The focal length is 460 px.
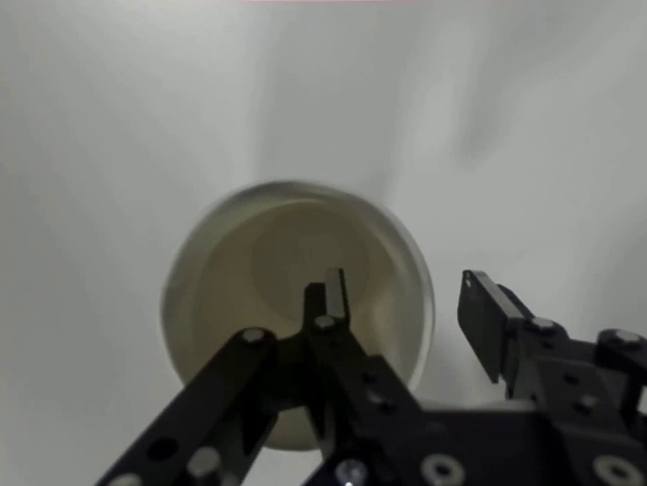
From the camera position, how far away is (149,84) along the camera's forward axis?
0.209 m

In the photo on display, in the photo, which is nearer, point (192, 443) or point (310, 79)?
point (192, 443)

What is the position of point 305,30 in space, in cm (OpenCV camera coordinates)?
(-0.8, -9.4, 20.5)

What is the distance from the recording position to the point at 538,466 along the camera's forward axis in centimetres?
7.7

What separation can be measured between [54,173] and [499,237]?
0.688ft

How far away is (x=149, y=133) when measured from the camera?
0.211 metres

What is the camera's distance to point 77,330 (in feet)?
0.733

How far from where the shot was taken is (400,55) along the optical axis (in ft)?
0.675

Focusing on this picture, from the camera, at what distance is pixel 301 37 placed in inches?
8.08

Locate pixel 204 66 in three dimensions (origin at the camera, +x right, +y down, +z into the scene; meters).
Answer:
(-0.054, -0.080, 0.207)

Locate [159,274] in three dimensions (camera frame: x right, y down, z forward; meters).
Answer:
(-0.079, 0.015, 0.220)

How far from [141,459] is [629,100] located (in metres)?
0.232

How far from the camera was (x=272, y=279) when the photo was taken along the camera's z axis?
0.218 metres

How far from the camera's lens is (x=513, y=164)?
0.211 metres

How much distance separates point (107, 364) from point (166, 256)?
6.3 cm

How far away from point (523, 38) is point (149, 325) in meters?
0.216

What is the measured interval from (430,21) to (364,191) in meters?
0.079

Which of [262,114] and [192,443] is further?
[262,114]

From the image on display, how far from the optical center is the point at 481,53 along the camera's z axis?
0.205 metres

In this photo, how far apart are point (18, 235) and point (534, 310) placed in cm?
24.8
